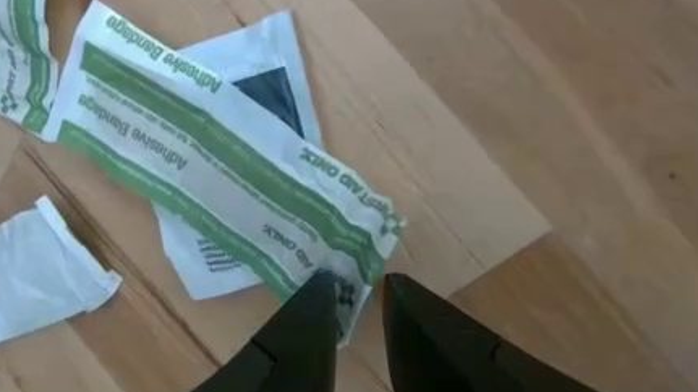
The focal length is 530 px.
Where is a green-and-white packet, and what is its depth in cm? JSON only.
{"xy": [182, 138], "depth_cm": 11.6}
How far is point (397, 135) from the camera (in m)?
0.10
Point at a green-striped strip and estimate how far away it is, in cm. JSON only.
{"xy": [293, 196], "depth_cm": 10.9}
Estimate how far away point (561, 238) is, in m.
0.09
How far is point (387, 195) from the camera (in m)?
0.10
